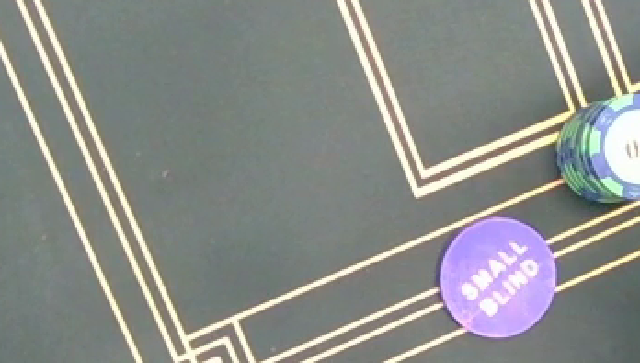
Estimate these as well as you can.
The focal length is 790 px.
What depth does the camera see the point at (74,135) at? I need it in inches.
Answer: The point at (74,135) sits about 11.9 in away.
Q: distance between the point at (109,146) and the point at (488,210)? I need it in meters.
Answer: approx 0.147 m
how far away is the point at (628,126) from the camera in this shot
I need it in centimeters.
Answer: About 29.1 cm from the camera.
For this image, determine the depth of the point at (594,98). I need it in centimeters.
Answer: The depth is 31.5 cm.
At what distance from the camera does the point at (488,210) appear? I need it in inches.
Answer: Roughly 12.2 in from the viewpoint.
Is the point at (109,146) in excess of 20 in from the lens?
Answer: No
